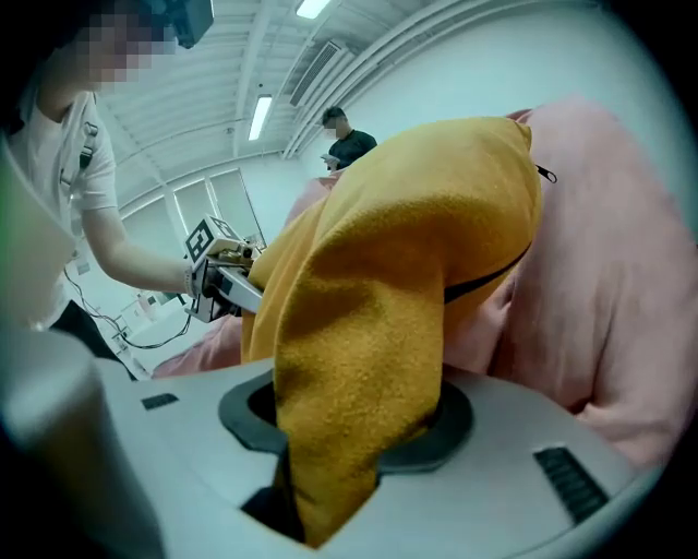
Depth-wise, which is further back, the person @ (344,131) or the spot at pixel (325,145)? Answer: the spot at pixel (325,145)
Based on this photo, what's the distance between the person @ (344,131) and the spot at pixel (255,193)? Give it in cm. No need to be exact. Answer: approx. 327 cm
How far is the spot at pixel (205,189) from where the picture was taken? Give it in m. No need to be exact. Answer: approx. 2.85 m
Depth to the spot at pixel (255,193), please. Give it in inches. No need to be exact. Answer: approx. 136 in
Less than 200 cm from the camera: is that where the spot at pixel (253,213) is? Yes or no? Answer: no
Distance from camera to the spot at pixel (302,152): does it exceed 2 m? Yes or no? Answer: yes
